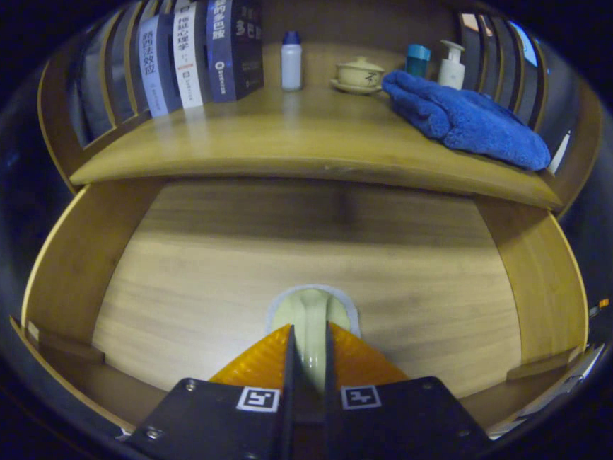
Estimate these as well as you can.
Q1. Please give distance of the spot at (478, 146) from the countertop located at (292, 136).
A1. 158 mm.

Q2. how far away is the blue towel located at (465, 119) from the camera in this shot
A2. 135 mm.

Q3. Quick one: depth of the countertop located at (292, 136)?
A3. 159 mm.

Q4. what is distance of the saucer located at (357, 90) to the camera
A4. 282 mm.

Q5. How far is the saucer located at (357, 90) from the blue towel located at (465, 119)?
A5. 208 mm.

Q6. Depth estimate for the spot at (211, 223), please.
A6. 258 mm.

